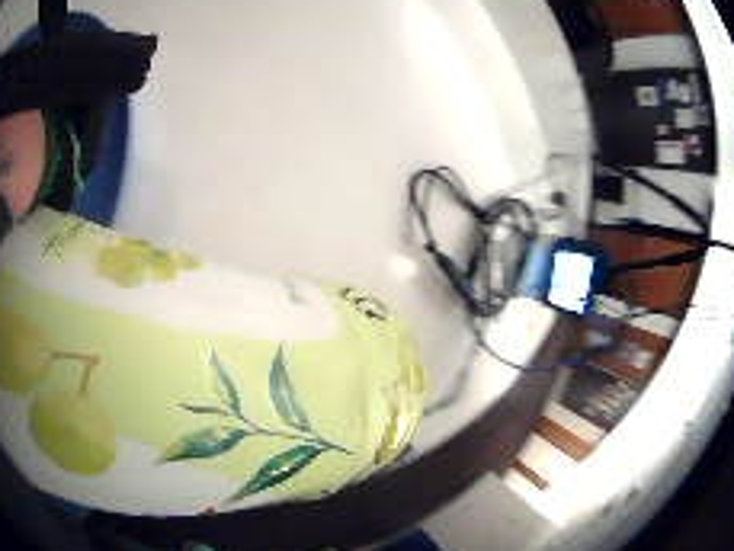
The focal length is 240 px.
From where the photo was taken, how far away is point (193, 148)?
124 mm

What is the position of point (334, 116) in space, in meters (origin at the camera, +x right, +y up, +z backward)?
(-0.023, 0.129, -0.169)

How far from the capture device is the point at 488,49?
0.844ft

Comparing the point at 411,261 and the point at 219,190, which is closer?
the point at 219,190

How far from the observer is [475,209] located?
0.925 feet

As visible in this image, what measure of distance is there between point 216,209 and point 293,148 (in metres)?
0.07

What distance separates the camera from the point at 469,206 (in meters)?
0.28

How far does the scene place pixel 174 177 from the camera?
124mm

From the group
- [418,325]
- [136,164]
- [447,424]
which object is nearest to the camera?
[136,164]

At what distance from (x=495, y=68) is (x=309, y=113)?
0.34 m

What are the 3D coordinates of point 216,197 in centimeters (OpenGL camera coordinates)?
(-10.7, 5.3, -14.4)

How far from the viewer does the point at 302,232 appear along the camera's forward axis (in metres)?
0.19

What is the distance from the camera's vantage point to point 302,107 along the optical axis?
6.03 inches

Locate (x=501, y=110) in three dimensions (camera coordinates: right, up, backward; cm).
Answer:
(21.8, 23.6, -29.1)

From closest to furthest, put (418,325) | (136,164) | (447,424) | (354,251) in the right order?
(136,164) < (354,251) < (418,325) < (447,424)

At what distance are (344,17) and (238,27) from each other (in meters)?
0.10

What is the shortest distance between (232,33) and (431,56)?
0.22 meters

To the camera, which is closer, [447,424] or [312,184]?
[312,184]

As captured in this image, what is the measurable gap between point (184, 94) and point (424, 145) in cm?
22.5

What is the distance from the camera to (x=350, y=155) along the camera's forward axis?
0.19 m

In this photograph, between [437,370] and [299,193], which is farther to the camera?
[437,370]

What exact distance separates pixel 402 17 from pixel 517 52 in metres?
0.32

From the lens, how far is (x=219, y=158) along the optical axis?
0.446ft
